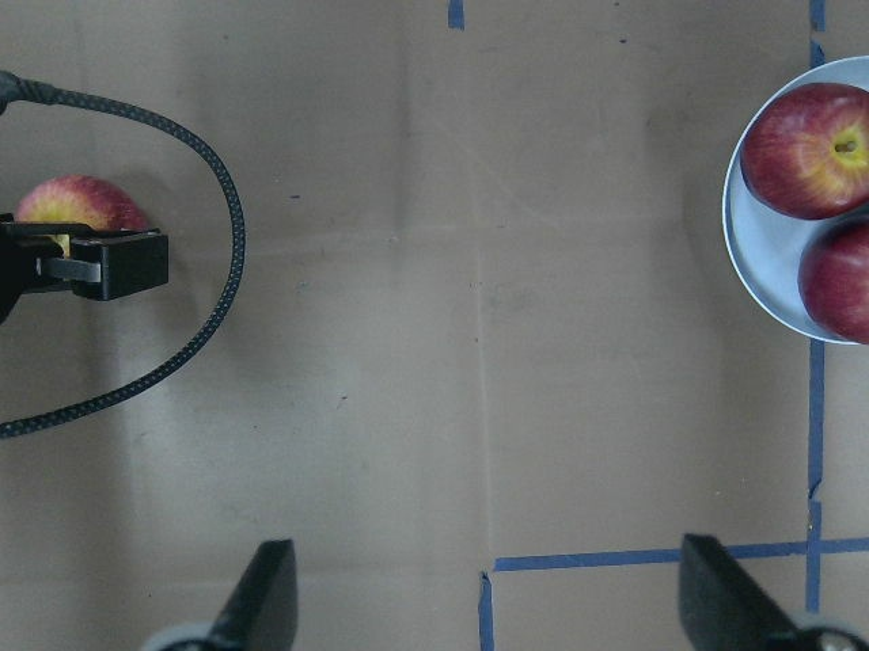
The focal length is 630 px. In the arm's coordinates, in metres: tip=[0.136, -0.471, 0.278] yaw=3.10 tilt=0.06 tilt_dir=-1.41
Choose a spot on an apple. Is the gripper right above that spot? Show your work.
Apple: at (804, 156)
Spot straight below the gripper: (461, 389)
Offset right in the picture ≈ 0.191 m
Offset up in the picture ≈ 0.139 m
Picture right, in the arm's axes = (cos(yaw), sin(yaw)) = (cos(3.10), sin(3.10)) = (-0.999, 0.042)
Picture up, in the arm's axes = (-sin(yaw), cos(yaw)) = (-0.042, -0.999)
Move = offset right · picture right + offset up · picture up = 0.191 · (-0.999, 0.042) + 0.139 · (-0.042, -0.999) = (-0.197, -0.131) m
Target = tip + move = (0.136, -0.471) + (-0.197, -0.131) = (-0.061, -0.602) m
Distance to move = √((-0.197)² + (-0.131)²) = 0.237 m
Lined up (within 0.02 m)? 0.237 ≥ 0.02, so no
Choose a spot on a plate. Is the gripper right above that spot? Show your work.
Plate: at (767, 240)
Spot straight below the gripper: (461, 389)
Offset right in the picture ≈ 0.203 m
Offset up in the picture ≈ 0.098 m
Picture right, in the arm's axes = (cos(yaw), sin(yaw)) = (cos(3.10), sin(3.10)) = (-0.999, 0.042)
Picture up, in the arm's axes = (-sin(yaw), cos(yaw)) = (-0.042, -0.999)
Move = offset right · picture right + offset up · picture up = 0.203 · (-0.999, 0.042) + 0.098 · (-0.042, -0.999) = (-0.207, -0.089) m
Target = tip + move = (0.136, -0.471) + (-0.207, -0.089) = (-0.071, -0.560) m
Distance to move = √((-0.207)² + (-0.089)²) = 0.225 m
Lined up (within 0.02 m)? 0.225 ≥ 0.02, so no
